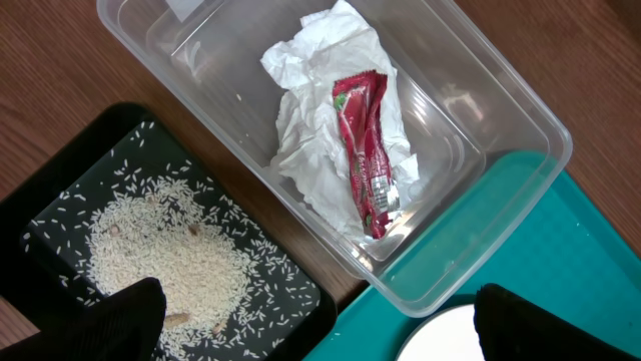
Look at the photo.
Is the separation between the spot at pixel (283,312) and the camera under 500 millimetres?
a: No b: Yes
b
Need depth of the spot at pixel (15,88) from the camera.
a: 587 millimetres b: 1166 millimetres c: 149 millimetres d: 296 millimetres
d
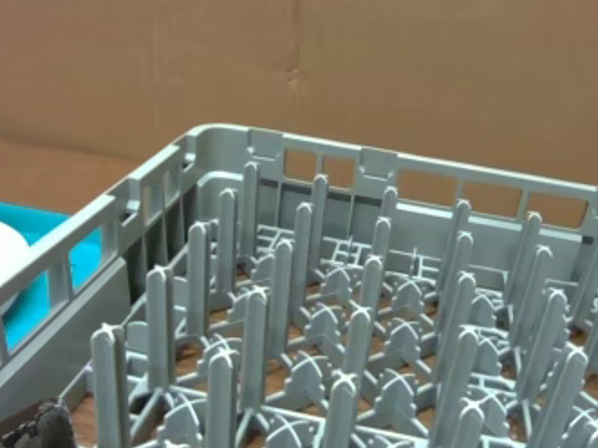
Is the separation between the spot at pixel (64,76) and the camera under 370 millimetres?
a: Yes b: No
b
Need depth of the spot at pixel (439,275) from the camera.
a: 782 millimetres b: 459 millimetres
b
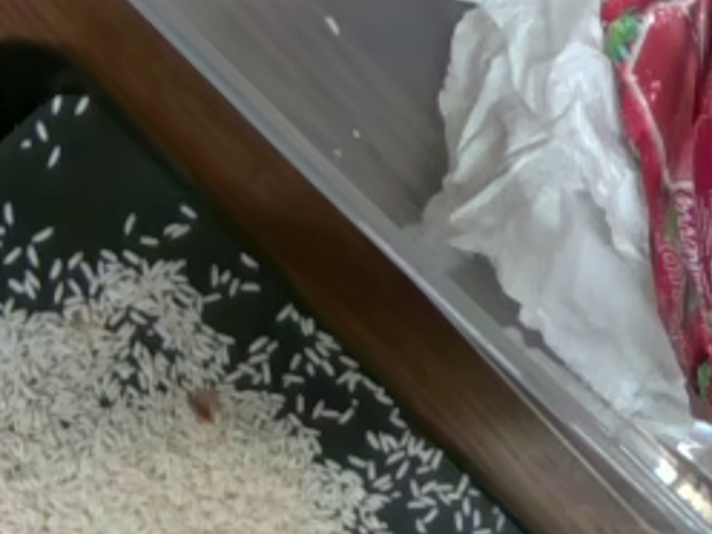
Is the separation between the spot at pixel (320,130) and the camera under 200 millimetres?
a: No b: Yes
a
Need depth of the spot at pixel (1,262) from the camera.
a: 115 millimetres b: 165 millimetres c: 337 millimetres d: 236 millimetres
c
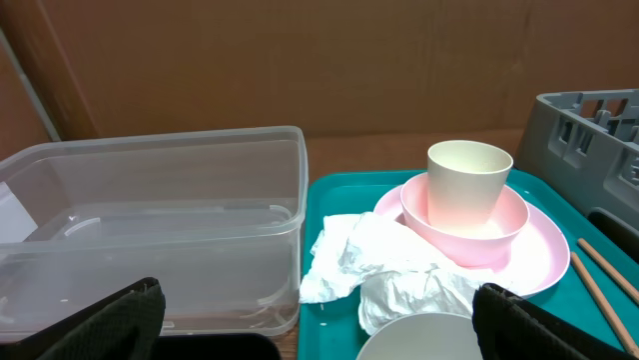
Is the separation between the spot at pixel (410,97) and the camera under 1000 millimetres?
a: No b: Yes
b
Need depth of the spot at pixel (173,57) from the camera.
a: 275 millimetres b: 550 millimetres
b
